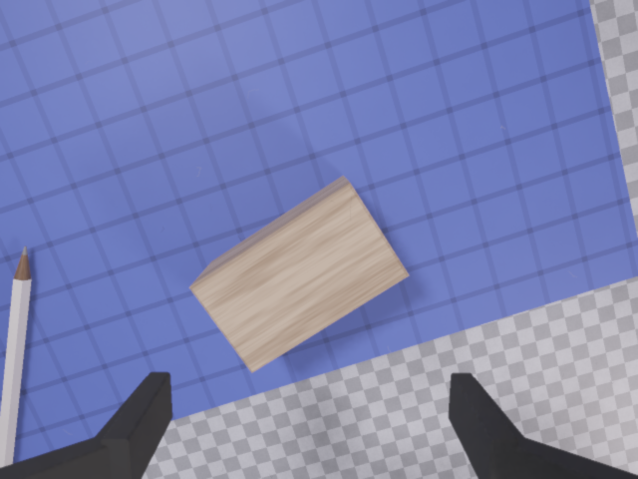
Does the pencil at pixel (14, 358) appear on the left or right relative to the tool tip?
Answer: left
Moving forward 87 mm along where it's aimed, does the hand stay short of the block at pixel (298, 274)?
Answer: no
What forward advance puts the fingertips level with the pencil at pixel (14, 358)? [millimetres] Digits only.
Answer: 106
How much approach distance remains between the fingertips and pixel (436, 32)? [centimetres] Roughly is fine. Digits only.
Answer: 11
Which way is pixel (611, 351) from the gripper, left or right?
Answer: right
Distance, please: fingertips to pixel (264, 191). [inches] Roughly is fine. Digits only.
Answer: 5
